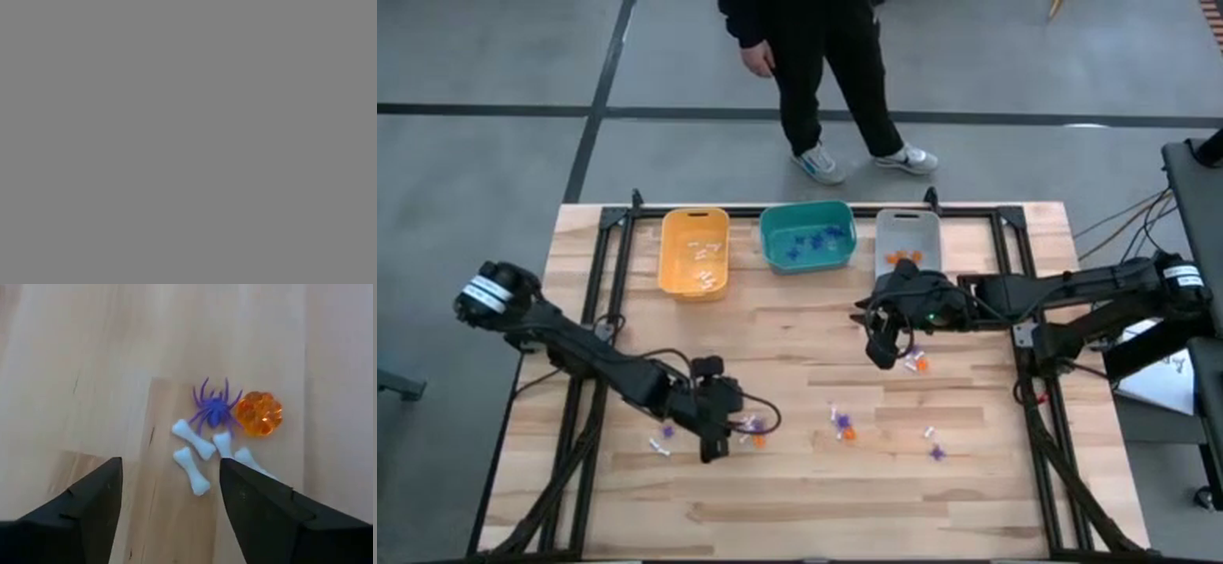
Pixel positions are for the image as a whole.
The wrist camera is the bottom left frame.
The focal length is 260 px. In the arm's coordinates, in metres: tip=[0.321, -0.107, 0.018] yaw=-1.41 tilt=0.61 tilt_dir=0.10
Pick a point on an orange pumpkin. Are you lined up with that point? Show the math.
Orange pumpkin: pixel (259, 414)
Going straight down, the gripper lands at: (166, 473)
Gap right in the image: about 0.048 m
Gap up in the image: about 0.030 m
Image right, in the arm's axes = (cos(yaw), sin(yaw)) = (cos(-1.41), sin(-1.41)) = (0.160, -0.987)
Image up, in the arm's axes = (-sin(yaw), cos(yaw)) = (0.987, 0.160)
Move = gap right * image right + gap up * image up = 0.048 * (0.160, -0.987) + 0.030 * (0.987, 0.160) = (0.037, -0.043) m
Target = tip + move = (0.321, -0.107) + (0.037, -0.043) = (0.358, -0.150) m
Distance to move = sqrt(0.037^2 + (-0.043)^2) = 0.057 m
Lined up (within 0.02 m)? 0.057 >= 0.02, so no
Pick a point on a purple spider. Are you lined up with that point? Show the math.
Purple spider: pixel (213, 407)
Going straight down, the gripper lands at: (166, 473)
Gap right in the image: about 0.026 m
Gap up in the image: about 0.035 m
Image right, in the arm's axes = (cos(yaw), sin(yaw)) = (cos(-1.41), sin(-1.41)) = (0.160, -0.987)
Image up, in the arm's axes = (-sin(yaw), cos(yaw)) = (0.987, 0.160)
Move = gap right * image right + gap up * image up = 0.026 * (0.160, -0.987) + 0.035 * (0.987, 0.160) = (0.039, -0.020) m
Target = tip + move = (0.321, -0.107) + (0.039, -0.020) = (0.360, -0.127) m
Distance to move = sqrt(0.039^2 + (-0.020)^2) = 0.044 m
Lined up (within 0.02 m)? 0.044 >= 0.02, so no
